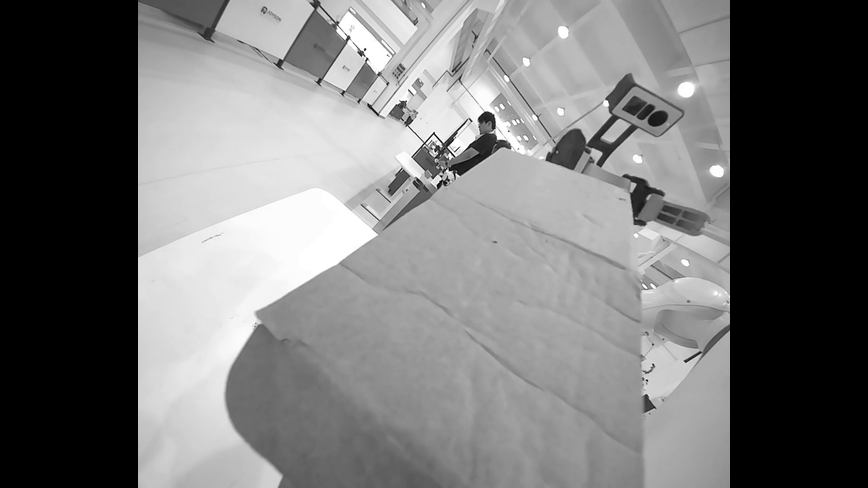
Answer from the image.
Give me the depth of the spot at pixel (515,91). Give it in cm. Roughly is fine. 554
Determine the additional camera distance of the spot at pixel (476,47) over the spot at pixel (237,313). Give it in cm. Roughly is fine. 498
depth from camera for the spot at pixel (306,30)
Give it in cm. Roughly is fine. 313
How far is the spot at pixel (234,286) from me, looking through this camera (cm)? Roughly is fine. 28
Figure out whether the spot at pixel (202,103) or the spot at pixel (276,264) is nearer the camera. spot at pixel (276,264)
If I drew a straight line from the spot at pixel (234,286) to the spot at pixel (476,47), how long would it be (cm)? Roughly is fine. 727
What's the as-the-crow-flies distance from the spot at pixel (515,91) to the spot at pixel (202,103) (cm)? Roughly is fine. 641
